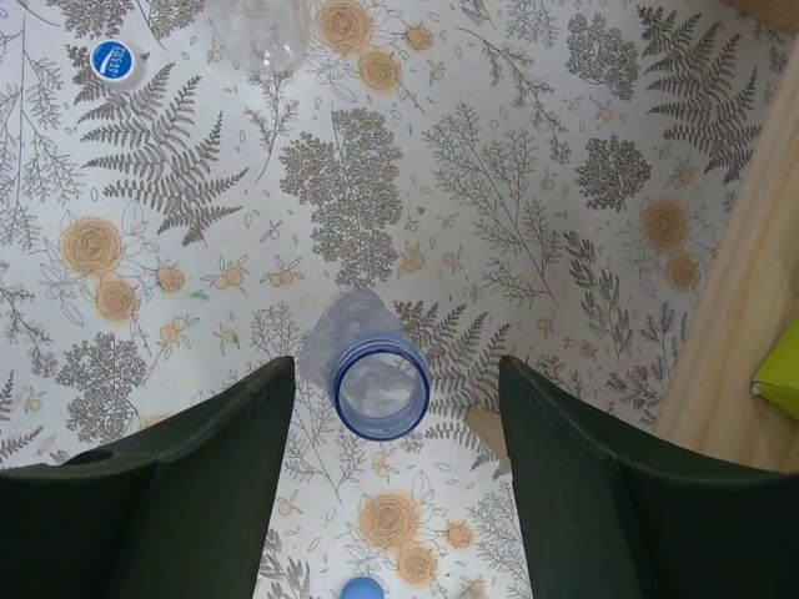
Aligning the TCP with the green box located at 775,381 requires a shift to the right.
